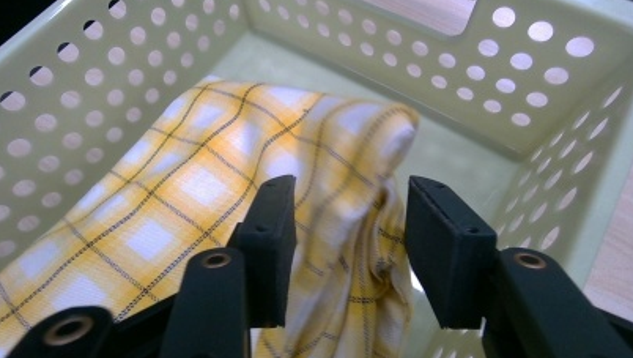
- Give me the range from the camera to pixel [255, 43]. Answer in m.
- 0.231 m
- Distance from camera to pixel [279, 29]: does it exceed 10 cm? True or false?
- true
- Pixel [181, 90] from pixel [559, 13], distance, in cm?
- 19.5 cm
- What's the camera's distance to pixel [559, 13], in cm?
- 12.5 cm
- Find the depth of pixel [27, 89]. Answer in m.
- 0.144 m
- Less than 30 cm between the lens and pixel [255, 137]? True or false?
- true
